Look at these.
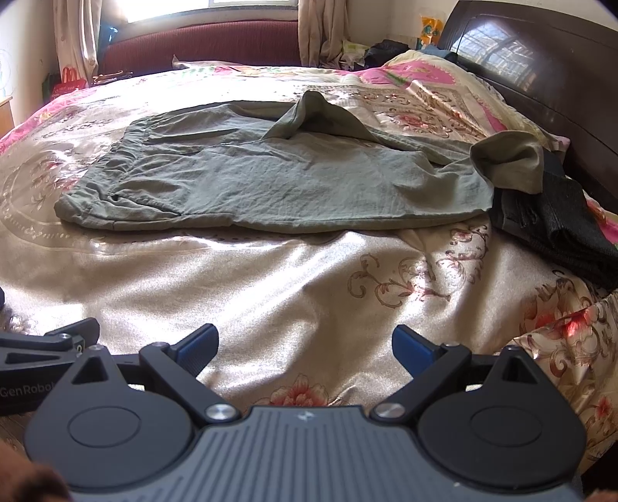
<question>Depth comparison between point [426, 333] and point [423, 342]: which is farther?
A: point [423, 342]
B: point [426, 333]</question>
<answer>B</answer>
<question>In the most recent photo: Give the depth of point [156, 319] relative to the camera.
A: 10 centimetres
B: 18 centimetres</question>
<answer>B</answer>
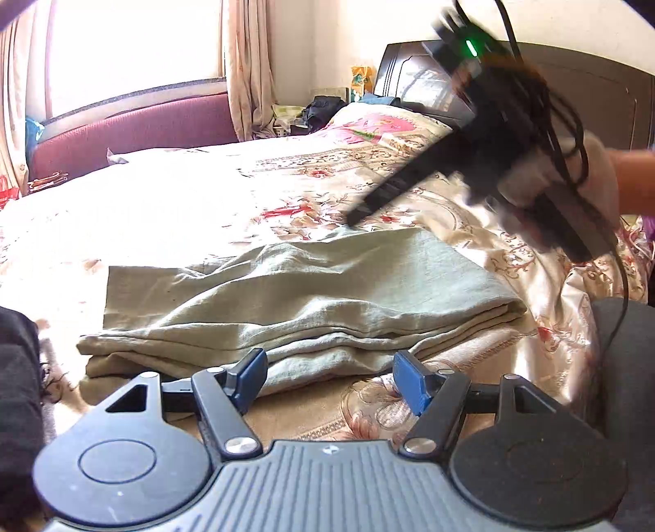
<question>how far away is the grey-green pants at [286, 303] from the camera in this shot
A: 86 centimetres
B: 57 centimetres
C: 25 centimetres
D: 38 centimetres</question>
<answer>C</answer>
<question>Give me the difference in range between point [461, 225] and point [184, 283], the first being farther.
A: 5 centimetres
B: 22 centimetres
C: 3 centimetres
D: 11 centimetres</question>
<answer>B</answer>
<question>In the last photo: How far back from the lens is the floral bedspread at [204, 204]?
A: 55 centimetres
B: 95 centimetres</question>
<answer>A</answer>
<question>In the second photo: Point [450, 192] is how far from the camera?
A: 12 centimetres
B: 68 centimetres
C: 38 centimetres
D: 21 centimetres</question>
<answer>B</answer>
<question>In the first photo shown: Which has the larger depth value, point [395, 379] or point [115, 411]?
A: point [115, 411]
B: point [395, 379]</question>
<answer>B</answer>
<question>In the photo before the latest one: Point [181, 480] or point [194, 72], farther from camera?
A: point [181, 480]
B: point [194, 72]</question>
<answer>B</answer>
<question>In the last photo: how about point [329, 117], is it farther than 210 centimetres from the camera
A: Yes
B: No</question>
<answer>B</answer>
